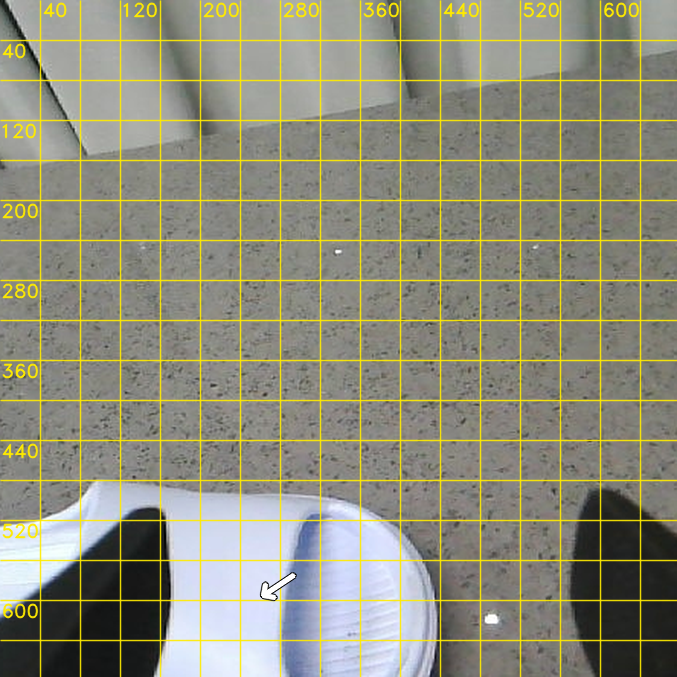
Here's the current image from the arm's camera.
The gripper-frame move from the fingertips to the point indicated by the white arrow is 4 centimeters left, 9 centimeters down and 11 centimeters forward.
